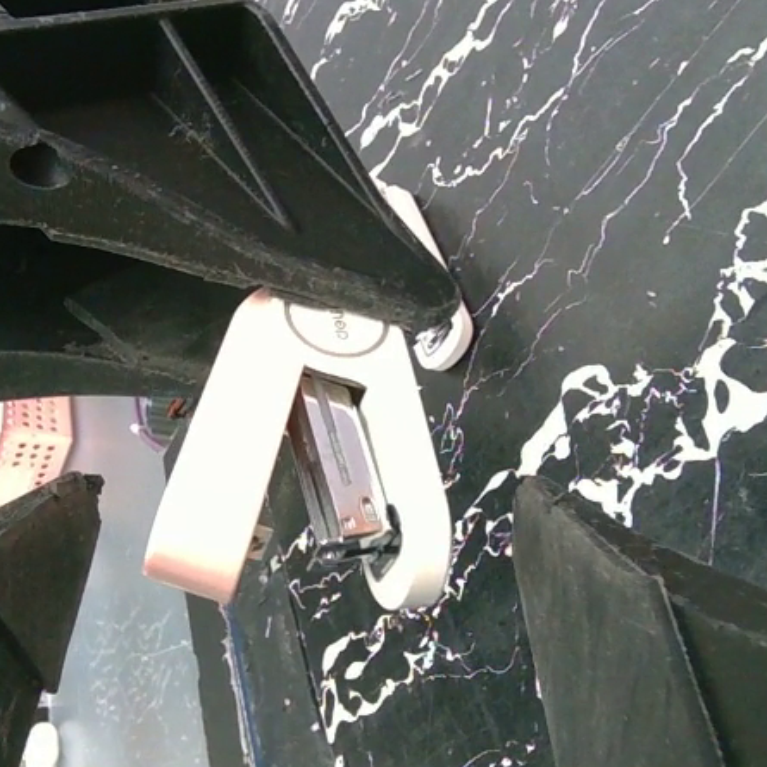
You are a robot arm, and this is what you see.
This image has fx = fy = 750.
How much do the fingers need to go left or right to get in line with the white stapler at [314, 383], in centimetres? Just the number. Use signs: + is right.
0.3

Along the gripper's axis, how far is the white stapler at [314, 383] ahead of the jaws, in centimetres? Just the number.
0.9

